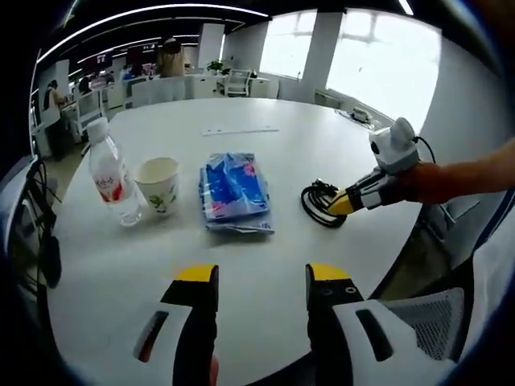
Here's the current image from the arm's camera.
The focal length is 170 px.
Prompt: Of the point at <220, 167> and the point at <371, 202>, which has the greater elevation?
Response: point at <371, 202>

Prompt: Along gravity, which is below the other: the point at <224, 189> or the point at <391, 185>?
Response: point at <224, 189>

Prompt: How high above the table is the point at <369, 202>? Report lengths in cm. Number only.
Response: 8.9

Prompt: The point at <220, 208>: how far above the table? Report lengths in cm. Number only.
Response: 2.4

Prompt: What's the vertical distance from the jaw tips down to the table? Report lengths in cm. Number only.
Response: 10.0

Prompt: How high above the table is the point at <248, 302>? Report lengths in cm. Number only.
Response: 0.0

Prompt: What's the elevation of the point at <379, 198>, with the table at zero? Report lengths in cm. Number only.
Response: 10.3

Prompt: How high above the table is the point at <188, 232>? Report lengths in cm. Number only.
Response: 0.0

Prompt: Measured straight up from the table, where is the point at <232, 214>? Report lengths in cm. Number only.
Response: 2.4

